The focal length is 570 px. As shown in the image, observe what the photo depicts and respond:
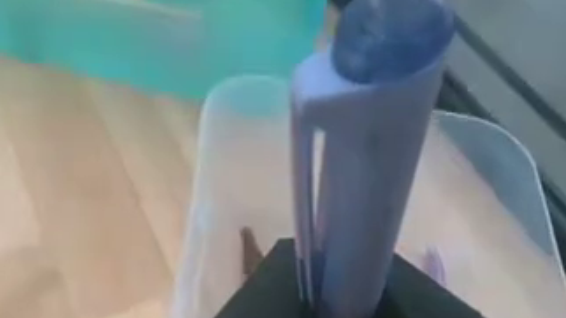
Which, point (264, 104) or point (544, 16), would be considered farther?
point (544, 16)

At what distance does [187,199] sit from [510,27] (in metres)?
2.04

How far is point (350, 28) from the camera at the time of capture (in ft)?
0.20

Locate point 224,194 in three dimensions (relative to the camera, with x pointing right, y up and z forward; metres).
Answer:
(-0.032, -0.019, 0.306)

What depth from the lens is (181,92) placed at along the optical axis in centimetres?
34.2

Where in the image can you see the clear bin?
[480,218]

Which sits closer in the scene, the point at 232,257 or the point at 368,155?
the point at 368,155

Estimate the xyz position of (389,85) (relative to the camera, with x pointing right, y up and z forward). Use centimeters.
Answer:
(1.1, 0.8, 6.1)

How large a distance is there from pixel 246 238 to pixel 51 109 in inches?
5.32

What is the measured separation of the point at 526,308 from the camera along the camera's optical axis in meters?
0.29

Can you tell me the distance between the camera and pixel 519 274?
0.31m

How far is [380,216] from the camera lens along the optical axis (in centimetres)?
7.4

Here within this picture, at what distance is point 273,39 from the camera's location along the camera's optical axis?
30.2cm

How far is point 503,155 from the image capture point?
0.25m

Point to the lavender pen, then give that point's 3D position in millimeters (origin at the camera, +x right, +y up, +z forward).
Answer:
(368, 139), at (10, 2, 66)

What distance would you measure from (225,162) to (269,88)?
0.265 ft

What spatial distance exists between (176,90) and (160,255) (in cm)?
11.0

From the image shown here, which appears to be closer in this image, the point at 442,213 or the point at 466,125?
the point at 466,125

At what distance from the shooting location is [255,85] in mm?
248
